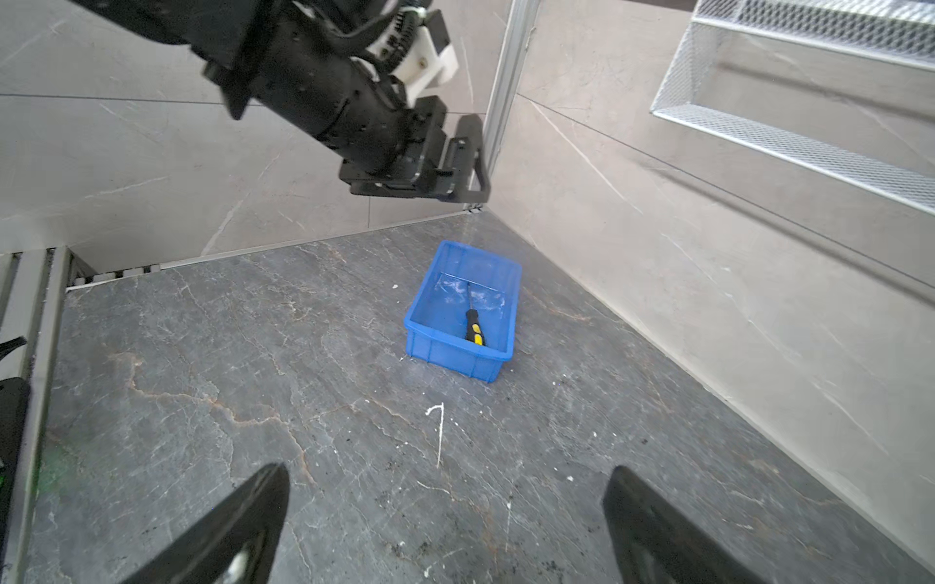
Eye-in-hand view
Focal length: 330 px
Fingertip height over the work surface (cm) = 24.3
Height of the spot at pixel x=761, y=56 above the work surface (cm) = 35.5
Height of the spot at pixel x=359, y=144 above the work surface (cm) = 25.7
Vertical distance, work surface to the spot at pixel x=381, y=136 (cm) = 26.1
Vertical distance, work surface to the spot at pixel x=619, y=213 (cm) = 12.9
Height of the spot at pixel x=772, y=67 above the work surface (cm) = 34.8
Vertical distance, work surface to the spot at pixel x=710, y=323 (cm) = 6.5
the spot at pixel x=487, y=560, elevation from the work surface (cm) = 0.0
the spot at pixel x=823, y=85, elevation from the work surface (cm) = 34.3
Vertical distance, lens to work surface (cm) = 34.1
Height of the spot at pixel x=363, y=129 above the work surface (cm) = 26.6
